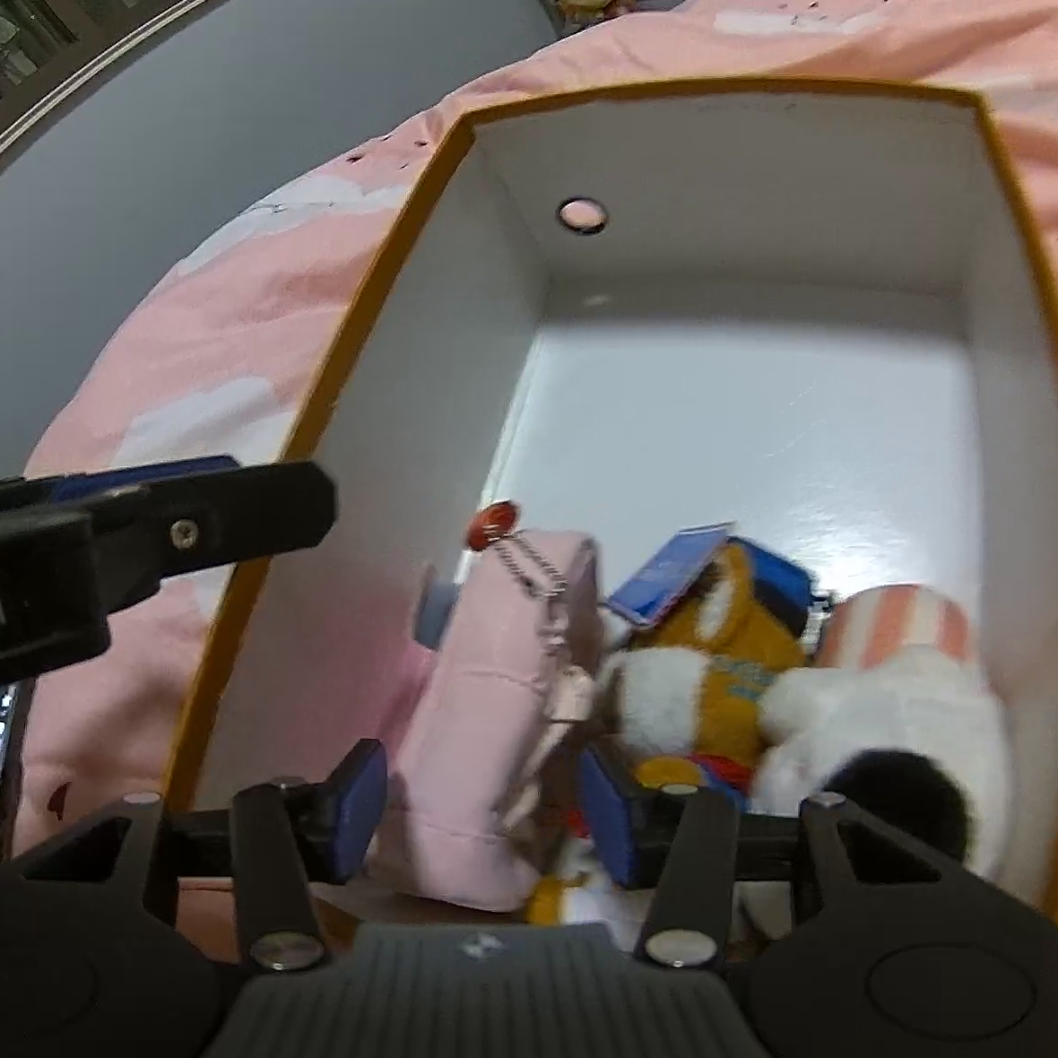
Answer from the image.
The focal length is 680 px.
* **required jaw opening for the pink pouch at <479, 759>:** 3.6 cm.
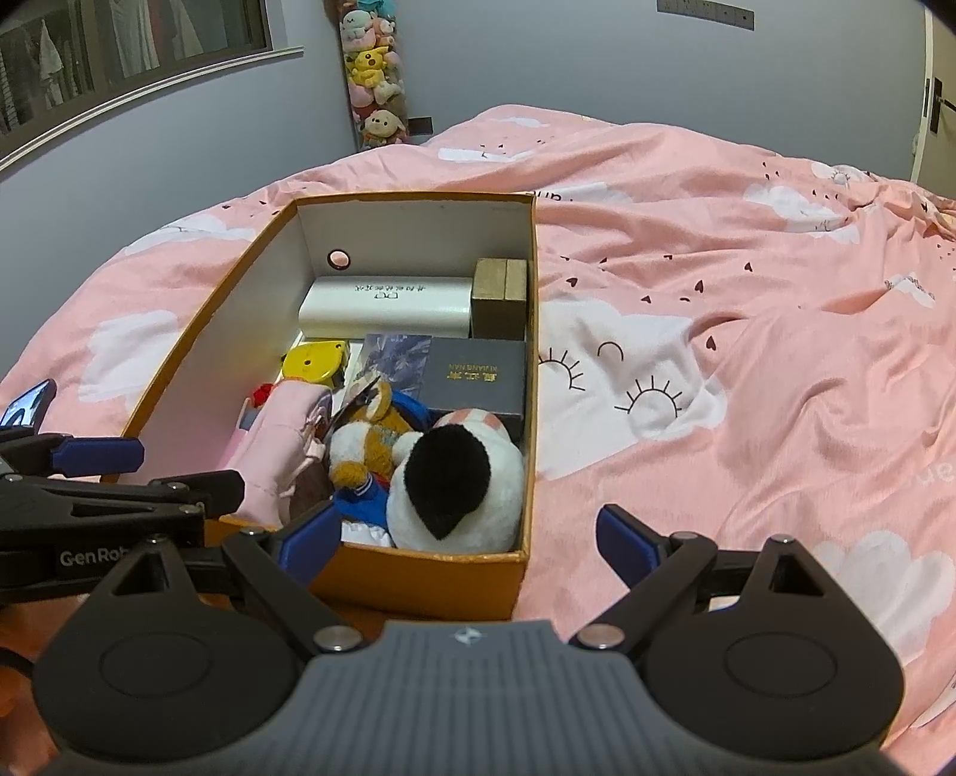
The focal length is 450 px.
* **required jaw opening for the black ear at <446, 467>:** 4.1 cm.
